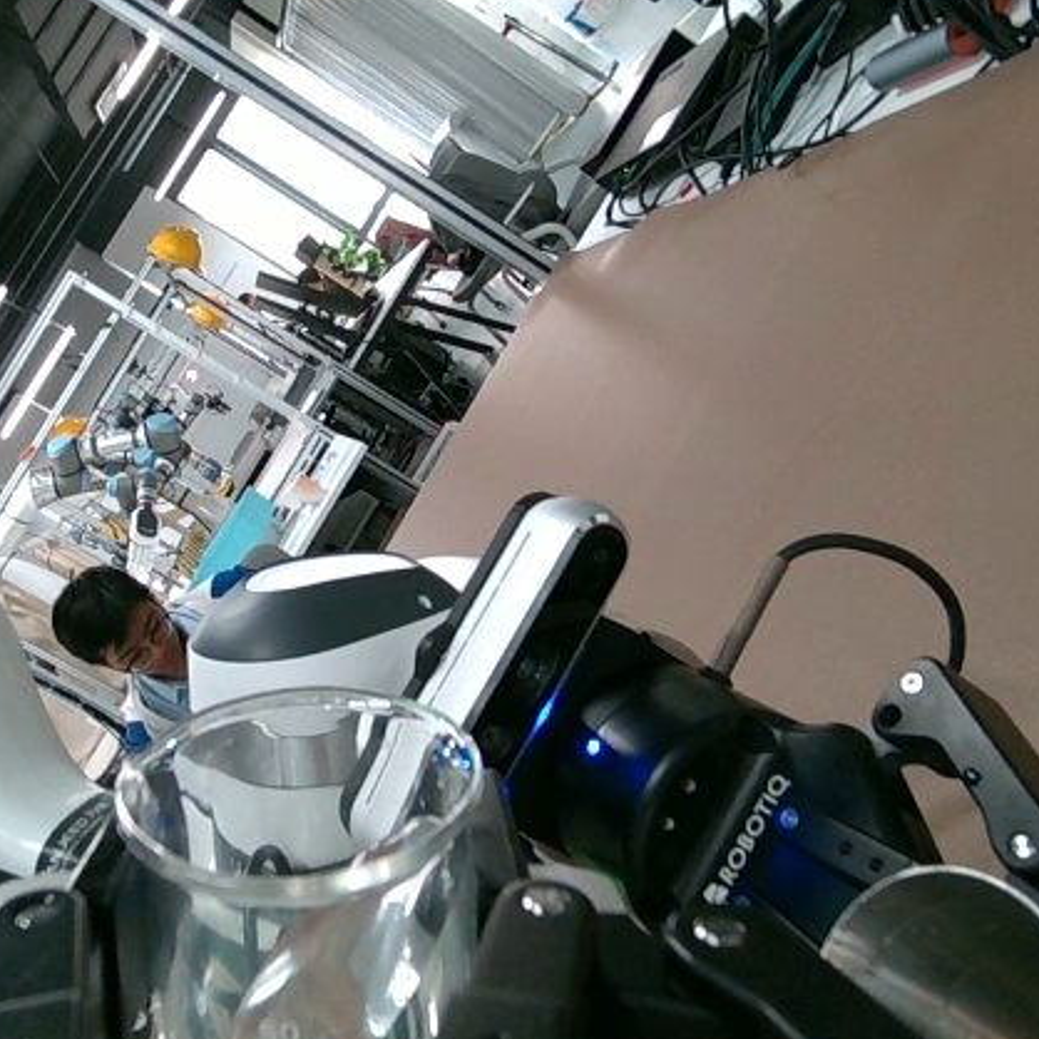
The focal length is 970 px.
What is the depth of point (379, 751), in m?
0.158
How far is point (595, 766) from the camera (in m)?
0.319
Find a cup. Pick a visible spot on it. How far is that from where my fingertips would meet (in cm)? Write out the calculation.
Where the fingertips would meet: pixel (317, 814), depth ≈ 16.4 cm
Cup: pixel (294, 821), depth ≈ 15.9 cm
Forward = object depth − fingertip depth = 15.9 − 16.4 = -0.5 cm
Right of the fingertips ≈ -0.3 cm
Down from the fingertips ≈ -0.1 cm
Straight-line distance = √(forward² + right² + down²) = √((-0.5)² + (-0.3)² + (-0.1)²) = 0.6 cm
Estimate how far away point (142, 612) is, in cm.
180.5
